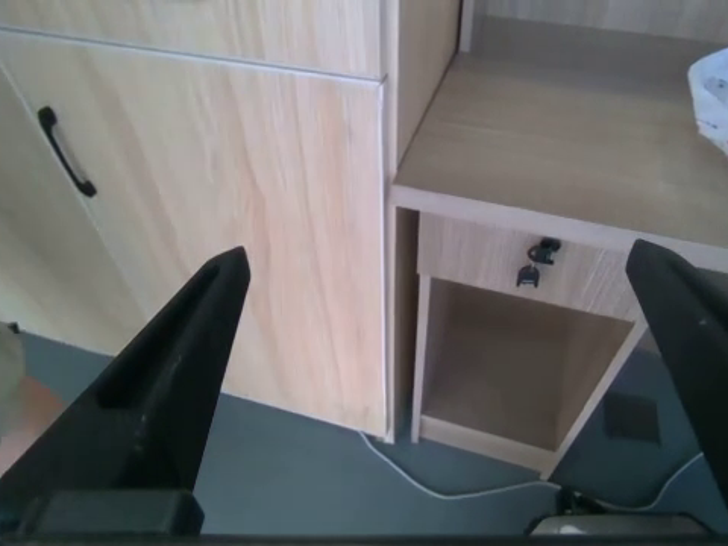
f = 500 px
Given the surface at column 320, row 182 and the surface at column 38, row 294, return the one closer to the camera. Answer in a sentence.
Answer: Between the surface at column 320, row 182 and the surface at column 38, row 294, the one that comes first in depth is the surface at column 320, row 182.
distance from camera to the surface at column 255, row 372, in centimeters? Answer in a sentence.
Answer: From where the picture was taken, the surface at column 255, row 372 is about 92.4 cm away.
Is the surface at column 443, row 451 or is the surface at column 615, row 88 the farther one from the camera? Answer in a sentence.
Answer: Checking the surface at column 443, row 451 against the surface at column 615, row 88, the farther from the camera turns out to be the surface at column 443, row 451.
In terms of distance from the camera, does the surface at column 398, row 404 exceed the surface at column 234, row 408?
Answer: no
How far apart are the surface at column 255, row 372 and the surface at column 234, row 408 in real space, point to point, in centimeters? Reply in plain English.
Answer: Straight-line distance, the surface at column 255, row 372 to the surface at column 234, row 408: 22.9 cm.
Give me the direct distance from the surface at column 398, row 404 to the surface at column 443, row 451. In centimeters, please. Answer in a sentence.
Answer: The distance from the surface at column 398, row 404 to the surface at column 443, row 451 is 21.0 cm.
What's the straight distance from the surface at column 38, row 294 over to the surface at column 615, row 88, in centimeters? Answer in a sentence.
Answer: The vector from the surface at column 38, row 294 to the surface at column 615, row 88 has a length of 105.0 cm.
